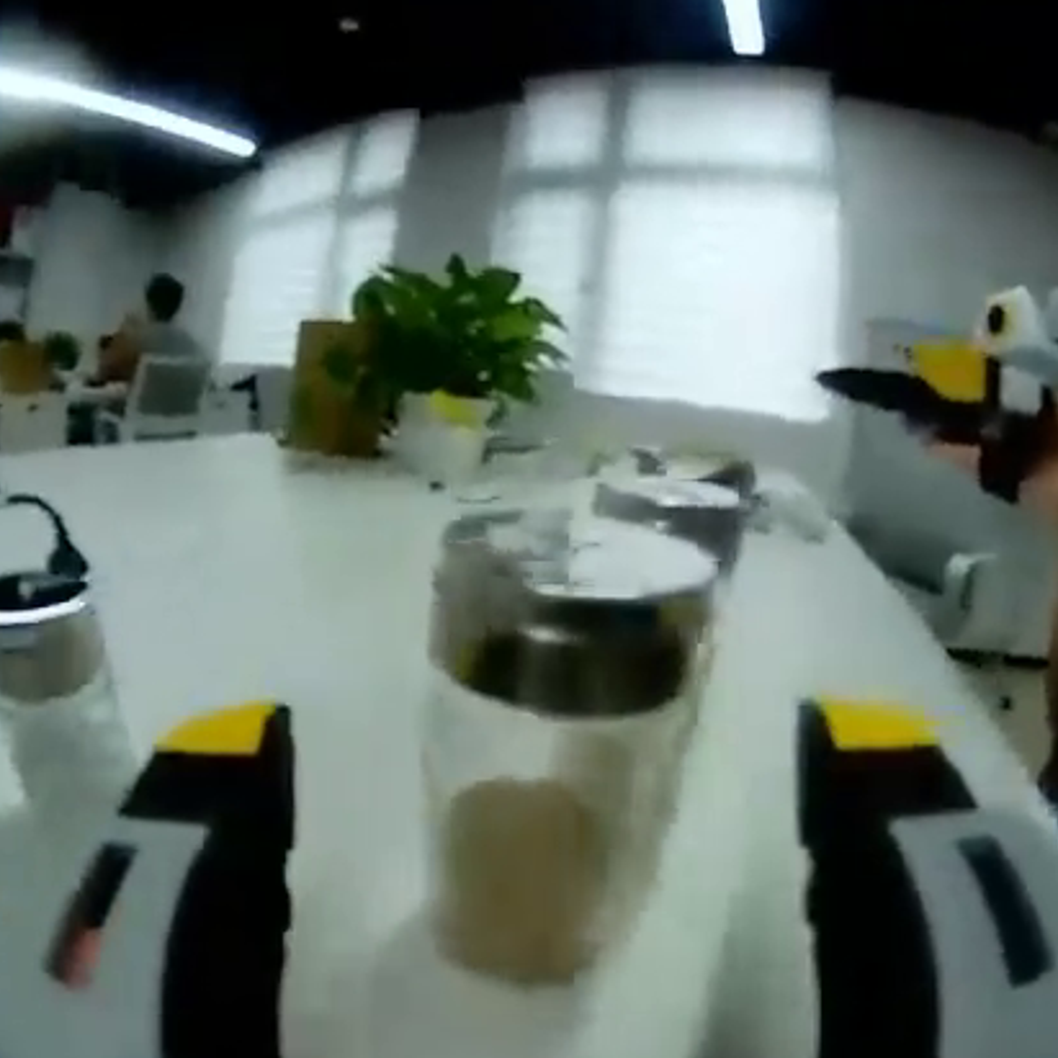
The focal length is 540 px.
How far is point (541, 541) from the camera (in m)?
0.106
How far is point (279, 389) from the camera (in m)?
3.177
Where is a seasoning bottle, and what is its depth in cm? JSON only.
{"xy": [565, 634], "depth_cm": 8.0}
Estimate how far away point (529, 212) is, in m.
2.506
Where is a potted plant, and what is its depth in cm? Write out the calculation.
Location: (456, 348)
Edge pixels: (370, 408), (520, 279)
Size in the image = sqrt((520 - 370)**2 + (408 - 279)**2) = 198 px
Real size ~ 33.0 cm
Distance from the camera = focal length * real size / size in the image = 540 * 33.0 / 198 = 90.0 cm
